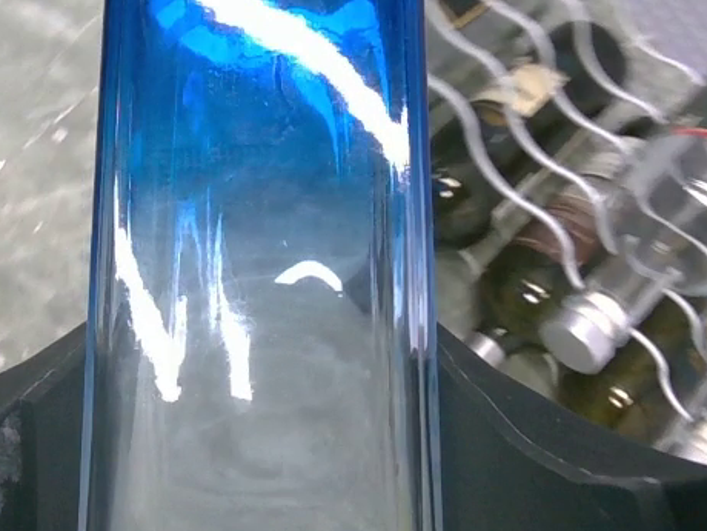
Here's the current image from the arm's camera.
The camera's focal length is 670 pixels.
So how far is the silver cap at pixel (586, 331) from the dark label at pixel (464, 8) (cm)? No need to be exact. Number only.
22

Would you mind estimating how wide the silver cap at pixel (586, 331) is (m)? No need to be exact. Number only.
0.04

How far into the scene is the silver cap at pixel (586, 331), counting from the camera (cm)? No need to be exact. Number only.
33

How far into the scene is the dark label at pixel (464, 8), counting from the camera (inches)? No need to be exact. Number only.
17

